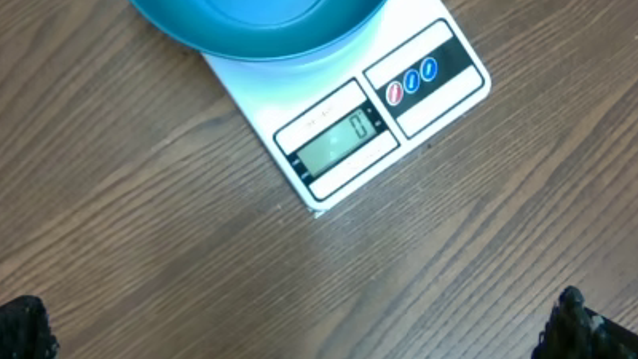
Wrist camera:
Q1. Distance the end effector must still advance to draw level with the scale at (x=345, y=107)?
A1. 9.7 inches

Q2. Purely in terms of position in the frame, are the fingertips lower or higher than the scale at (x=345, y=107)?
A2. lower

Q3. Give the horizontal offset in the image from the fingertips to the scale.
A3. 1.0 inches to the right

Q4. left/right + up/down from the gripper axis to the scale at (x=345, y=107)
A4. 1.0 inches to the right / 2.3 inches down

